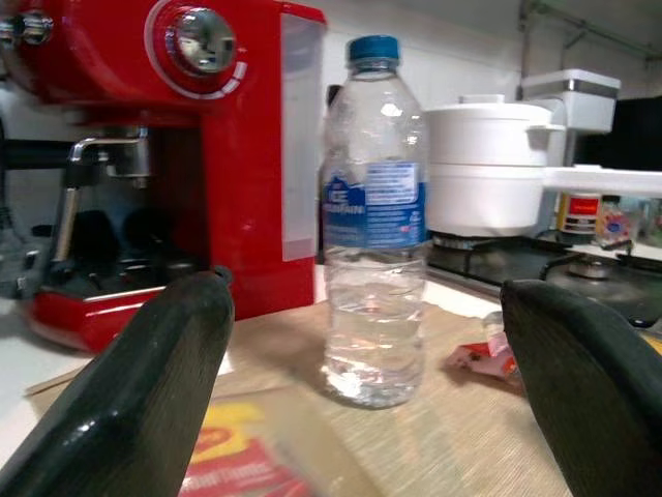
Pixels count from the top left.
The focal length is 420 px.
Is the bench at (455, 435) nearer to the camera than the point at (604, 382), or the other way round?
point at (604, 382)

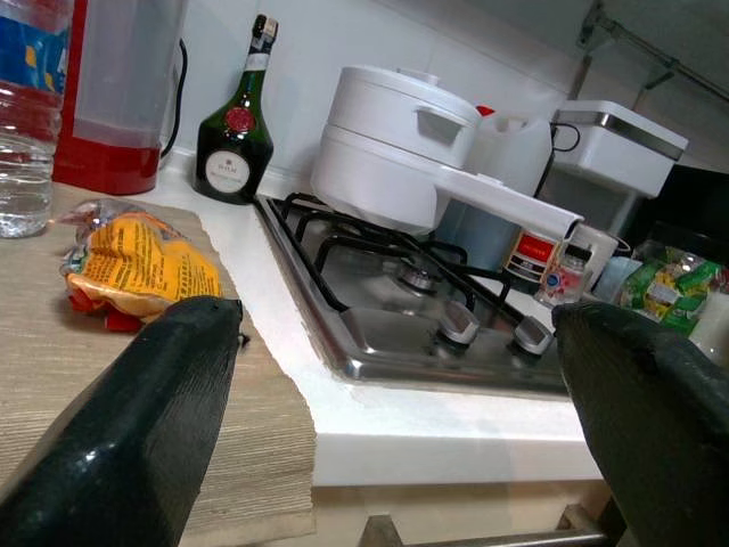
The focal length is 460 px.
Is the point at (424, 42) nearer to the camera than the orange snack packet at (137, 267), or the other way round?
orange snack packet at (137, 267)

